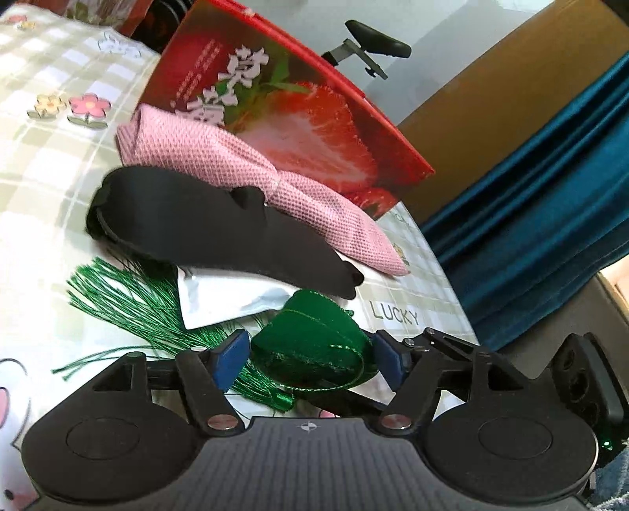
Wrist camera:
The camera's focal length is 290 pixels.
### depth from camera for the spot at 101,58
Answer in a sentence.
Looking through the camera, the spot at 101,58 is about 21.3cm away.

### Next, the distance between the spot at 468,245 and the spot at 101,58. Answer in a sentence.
Between the spot at 468,245 and the spot at 101,58, the distance is 102.6cm.

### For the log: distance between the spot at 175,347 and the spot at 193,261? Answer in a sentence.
The spot at 175,347 and the spot at 193,261 sit about 4.6cm from each other.

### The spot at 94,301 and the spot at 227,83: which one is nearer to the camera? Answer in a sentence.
Depth-wise, of the spot at 94,301 and the spot at 227,83, the nearer is the spot at 94,301.

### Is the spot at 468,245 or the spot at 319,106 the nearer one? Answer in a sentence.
Between the spot at 319,106 and the spot at 468,245, the nearer to the camera turns out to be the spot at 319,106.

